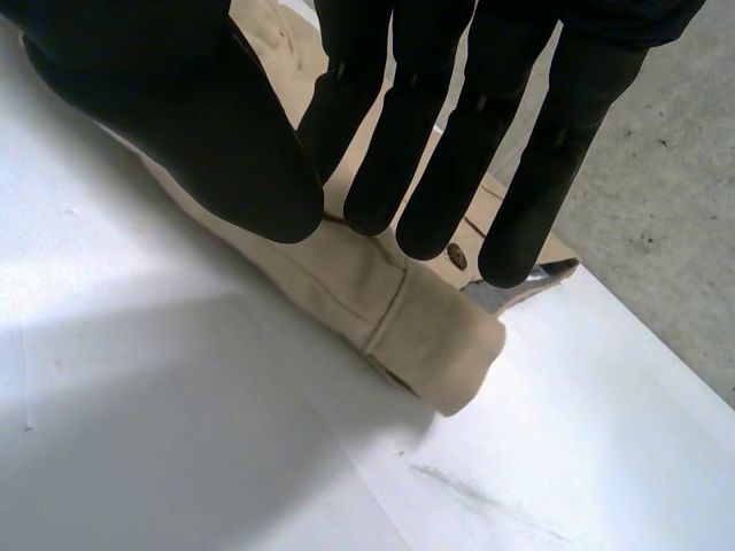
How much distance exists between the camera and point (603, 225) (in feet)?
1.92

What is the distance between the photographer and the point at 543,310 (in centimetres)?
36.7

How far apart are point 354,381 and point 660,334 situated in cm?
53.6

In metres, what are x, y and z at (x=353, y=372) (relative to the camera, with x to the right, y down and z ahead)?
(-0.004, 0.041, 0.183)

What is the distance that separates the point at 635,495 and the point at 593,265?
40.9 cm

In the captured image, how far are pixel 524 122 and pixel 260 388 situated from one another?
595 mm

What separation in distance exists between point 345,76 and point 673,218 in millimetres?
560

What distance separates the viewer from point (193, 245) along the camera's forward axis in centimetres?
18.2

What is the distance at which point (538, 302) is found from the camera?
37.4 centimetres

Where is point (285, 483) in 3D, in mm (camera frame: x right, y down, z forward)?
(-23, 63, 133)

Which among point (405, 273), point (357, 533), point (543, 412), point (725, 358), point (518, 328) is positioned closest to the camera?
point (357, 533)

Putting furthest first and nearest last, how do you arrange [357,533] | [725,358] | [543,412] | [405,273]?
[725,358] → [543,412] → [405,273] → [357,533]

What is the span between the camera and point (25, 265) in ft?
0.44

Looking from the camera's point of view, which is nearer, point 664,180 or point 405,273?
point 405,273

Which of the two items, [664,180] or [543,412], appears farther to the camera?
[664,180]

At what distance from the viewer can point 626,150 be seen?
561 millimetres

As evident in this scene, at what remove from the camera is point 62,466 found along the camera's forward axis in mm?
105

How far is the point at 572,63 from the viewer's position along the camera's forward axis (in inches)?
4.00

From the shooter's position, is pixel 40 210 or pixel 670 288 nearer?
pixel 40 210

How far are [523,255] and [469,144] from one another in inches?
1.37

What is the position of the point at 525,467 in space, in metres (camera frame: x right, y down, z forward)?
(0.073, 0.089, 0.204)

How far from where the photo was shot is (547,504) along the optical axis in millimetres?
195

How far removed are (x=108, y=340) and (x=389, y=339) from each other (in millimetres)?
91
